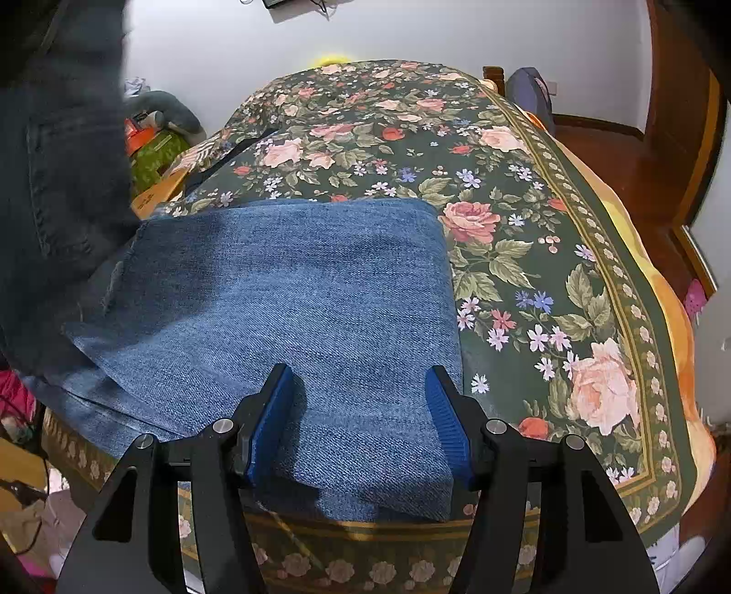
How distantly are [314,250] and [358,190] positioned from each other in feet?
0.44

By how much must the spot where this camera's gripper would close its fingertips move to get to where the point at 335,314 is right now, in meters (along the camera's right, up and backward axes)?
(-0.013, 0.032, -0.008)

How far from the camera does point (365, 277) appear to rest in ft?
0.49

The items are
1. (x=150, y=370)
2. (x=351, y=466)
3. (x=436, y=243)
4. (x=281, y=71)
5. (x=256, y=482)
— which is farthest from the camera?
(x=281, y=71)

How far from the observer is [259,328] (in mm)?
134

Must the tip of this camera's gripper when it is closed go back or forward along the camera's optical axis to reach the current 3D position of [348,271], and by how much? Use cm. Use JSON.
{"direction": "forward", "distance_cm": 2.2}

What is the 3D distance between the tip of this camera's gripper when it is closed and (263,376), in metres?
0.04

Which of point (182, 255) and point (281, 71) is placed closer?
point (182, 255)

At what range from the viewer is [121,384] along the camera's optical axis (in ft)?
0.34

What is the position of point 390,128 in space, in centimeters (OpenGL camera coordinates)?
(3.9, 21.6, -29.9)

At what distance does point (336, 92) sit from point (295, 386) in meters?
0.67

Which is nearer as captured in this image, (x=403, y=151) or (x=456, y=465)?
(x=456, y=465)

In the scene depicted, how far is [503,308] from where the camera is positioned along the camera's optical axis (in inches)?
6.16

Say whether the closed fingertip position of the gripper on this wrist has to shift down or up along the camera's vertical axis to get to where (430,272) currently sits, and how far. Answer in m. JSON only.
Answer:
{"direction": "up", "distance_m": 0.054}

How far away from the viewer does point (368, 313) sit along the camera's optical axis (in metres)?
0.14

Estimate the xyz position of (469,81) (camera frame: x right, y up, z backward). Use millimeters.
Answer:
(201, 405, -366)

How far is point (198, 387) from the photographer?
0.351 ft

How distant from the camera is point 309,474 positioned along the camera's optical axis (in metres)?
0.09

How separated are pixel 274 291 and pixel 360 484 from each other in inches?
4.12

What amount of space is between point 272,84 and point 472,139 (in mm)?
659

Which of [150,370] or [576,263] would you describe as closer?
[150,370]

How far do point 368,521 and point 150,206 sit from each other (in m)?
0.92

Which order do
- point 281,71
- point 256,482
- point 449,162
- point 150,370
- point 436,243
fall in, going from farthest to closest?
point 281,71
point 449,162
point 436,243
point 150,370
point 256,482

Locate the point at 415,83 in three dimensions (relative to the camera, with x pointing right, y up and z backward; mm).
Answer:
(106, 412, -404)

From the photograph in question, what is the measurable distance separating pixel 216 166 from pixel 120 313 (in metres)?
0.48

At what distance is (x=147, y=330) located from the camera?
143mm

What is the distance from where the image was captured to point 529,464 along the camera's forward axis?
2.34 inches
